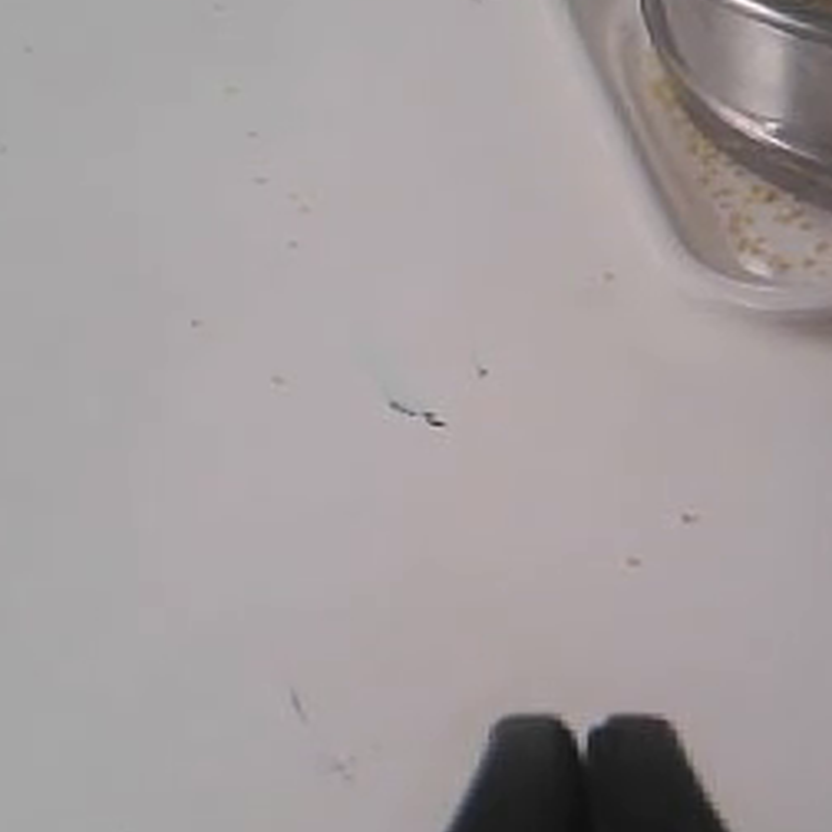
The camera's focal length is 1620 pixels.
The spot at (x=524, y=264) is 0.0 centimetres above the work surface.
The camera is 22.5 centimetres above the work surface.
